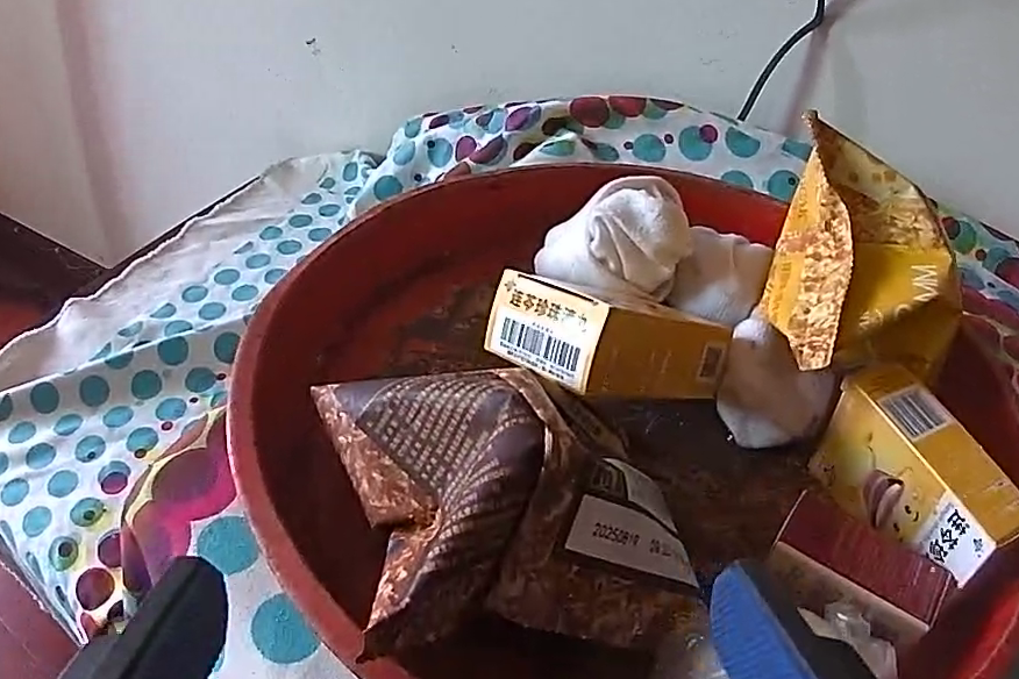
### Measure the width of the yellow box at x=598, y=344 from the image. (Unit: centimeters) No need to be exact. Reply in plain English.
Width-wise, the yellow box at x=598, y=344 comes in at 3 cm.

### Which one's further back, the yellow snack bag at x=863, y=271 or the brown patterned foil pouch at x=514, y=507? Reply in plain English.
Of the yellow snack bag at x=863, y=271 and the brown patterned foil pouch at x=514, y=507, the more remote from the camera is the yellow snack bag.

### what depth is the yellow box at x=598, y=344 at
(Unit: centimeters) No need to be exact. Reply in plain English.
In camera coordinates, the yellow box at x=598, y=344 has a depth of 22 cm.

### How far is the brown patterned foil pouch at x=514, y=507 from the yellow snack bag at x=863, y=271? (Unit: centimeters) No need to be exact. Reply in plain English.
The yellow snack bag at x=863, y=271 lies at a distance from the brown patterned foil pouch at x=514, y=507 of about 17 cm.

